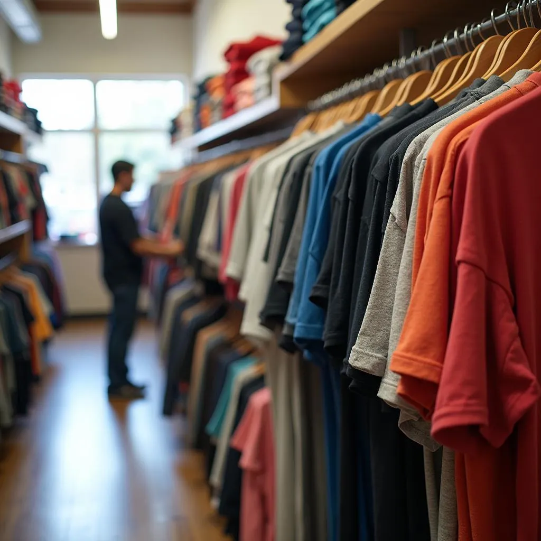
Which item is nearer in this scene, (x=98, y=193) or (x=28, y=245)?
(x=28, y=245)

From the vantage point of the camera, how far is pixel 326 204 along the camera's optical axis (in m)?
1.59

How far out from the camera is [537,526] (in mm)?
1095

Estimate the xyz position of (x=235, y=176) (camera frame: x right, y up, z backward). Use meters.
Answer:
(-0.14, 0.37, -2.72)

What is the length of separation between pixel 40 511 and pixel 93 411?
5.45 ft

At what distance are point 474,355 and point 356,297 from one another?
0.40 metres

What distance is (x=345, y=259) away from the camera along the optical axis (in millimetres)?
1406

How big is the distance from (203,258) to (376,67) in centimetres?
112

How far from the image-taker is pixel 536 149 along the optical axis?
1.10 m

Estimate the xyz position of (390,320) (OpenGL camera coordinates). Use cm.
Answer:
(21, -9, -122)

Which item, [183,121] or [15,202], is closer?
[15,202]

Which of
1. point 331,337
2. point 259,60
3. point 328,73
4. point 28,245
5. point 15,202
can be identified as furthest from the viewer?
point 28,245

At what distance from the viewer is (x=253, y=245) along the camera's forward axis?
7.00ft

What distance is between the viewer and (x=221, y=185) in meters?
3.00

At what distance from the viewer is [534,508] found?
3.56ft

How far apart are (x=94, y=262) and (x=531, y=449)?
27.0ft

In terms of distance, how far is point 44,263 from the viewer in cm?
624

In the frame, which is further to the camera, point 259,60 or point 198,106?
point 198,106

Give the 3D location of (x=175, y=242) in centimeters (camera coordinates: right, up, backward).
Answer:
(-66, 20, -488)

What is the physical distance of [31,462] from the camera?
160 inches

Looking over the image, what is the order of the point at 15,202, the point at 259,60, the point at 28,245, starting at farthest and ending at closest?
1. the point at 28,245
2. the point at 15,202
3. the point at 259,60

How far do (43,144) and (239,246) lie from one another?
7.22 m

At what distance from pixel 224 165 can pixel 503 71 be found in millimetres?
2779
